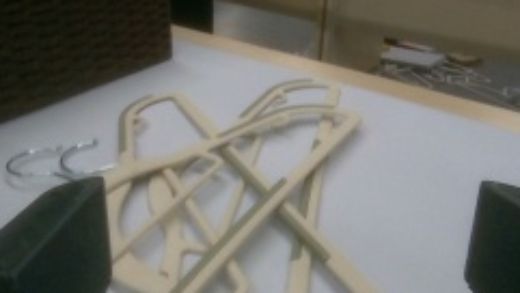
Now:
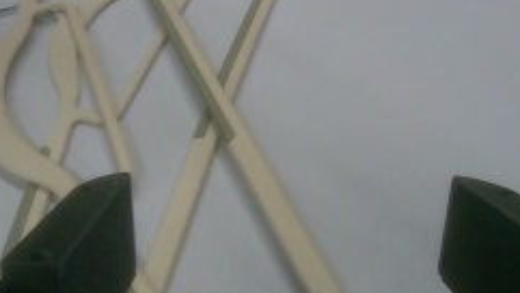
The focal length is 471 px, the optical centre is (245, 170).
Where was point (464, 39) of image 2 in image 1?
[487, 177]
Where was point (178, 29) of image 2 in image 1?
[254, 175]
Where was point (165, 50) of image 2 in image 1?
[246, 193]
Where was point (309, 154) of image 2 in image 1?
[391, 267]
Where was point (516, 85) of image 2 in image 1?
out of view
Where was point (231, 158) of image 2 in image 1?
[329, 273]
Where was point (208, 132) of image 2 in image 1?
[302, 254]
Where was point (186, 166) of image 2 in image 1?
[291, 281]
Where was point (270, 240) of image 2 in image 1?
out of view
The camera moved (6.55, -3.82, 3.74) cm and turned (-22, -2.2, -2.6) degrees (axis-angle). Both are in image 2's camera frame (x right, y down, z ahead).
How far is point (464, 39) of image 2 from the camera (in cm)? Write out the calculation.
In image 1: (487, 177)
Lens distortion: small
Without the rotation = (487, 177) rotated by (22, 2.2, 2.6) degrees = (532, -1)
Parallax in x = 532 - 464 = 68 px
Pixels from centre = 532 - 245 = 287 px
Depth = (focal length * move right - pixels from centre * move ahead) / parallax = (471 * 6.55 - 287 * 3.74) / 68 = (3085.05 - 1073.38) / 68 = 2011.67 / 68 = 29.6 cm
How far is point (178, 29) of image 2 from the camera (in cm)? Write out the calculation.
In image 1: (254, 175)
Lens distortion: small
Without the rotation = (254, 175) rotated by (22, 2.2, 2.6) degrees = (278, -14)
Parallax in x = 278 - 178 = 100 px
Pixels from centre = 278 - 245 = 33 px
Depth = (focal length * move right - pixels from centre * move ahead) / parallax = (471 * 6.55 - 33 * 3.74) / 100 = (3085.05 - 123.42) / 100 = 2961.63 / 100 = 29.6 cm
